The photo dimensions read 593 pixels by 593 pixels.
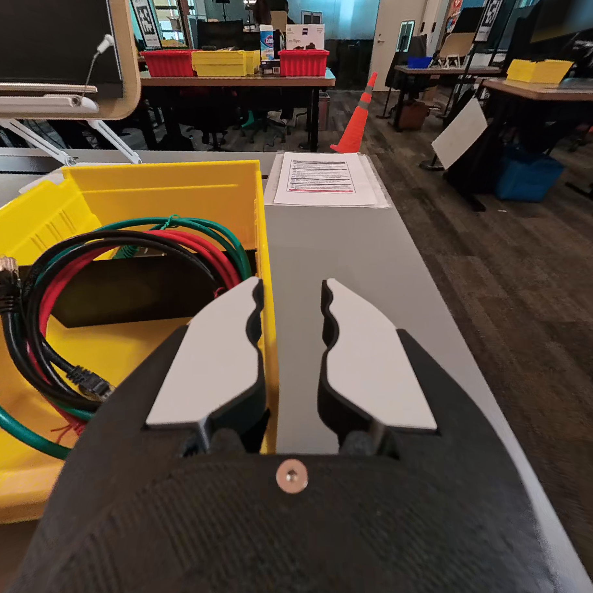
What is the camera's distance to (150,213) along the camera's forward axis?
31.3cm

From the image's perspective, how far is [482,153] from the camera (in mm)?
1923

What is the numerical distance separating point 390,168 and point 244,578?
3058 mm

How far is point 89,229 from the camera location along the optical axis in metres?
0.294

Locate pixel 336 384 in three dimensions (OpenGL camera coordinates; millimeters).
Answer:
(11, -25, -74)

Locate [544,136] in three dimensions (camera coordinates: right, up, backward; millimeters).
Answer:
(1935, 1244, -2052)

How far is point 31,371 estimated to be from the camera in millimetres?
147

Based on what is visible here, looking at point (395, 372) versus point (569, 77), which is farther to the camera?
point (569, 77)

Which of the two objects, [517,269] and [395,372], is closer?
[395,372]

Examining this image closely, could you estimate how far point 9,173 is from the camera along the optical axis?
0.549m

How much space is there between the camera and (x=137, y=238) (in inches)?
7.27

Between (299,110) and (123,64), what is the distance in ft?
15.662

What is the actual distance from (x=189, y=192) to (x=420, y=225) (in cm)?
184.6

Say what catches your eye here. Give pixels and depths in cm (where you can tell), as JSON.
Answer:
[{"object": "clear sleeve", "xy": [322, 180]}, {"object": "long yellow plastic bin", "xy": [184, 193], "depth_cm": 30.2}, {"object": "black cord", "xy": [16, 349]}, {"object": "green cord", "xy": [218, 228]}, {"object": "table", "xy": [319, 247], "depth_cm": 35.5}, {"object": "switch", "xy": [127, 290], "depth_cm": 22.1}]

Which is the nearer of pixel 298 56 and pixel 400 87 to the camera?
pixel 298 56

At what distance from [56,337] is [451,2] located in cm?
721.2

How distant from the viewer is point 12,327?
15.3 cm

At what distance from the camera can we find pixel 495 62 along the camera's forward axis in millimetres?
3439
